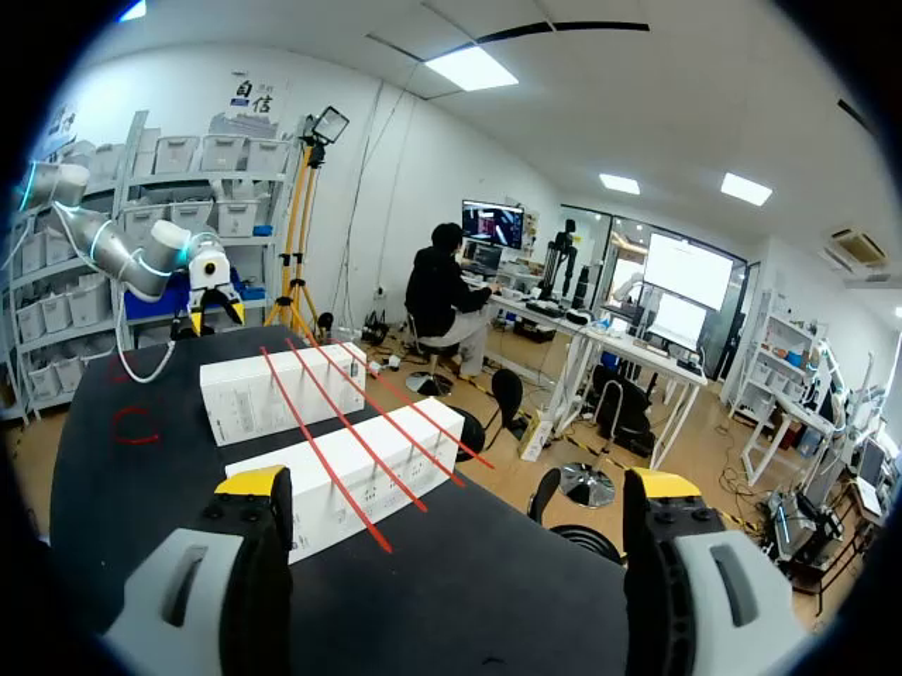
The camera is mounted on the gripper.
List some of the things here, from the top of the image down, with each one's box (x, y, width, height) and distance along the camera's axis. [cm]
- white box: [247, 138, 43, 35]; 127.8 cm
- computer monitor: [462, 200, 62, 49]; 240.9 cm
- white box: [217, 200, 41, 37]; 127.2 cm
- white box: [200, 345, 165, 100]; 33.8 cm
- white box: [226, 399, 238, 164]; 23.0 cm
- black chair: [527, 468, 97, 97]; 70.1 cm

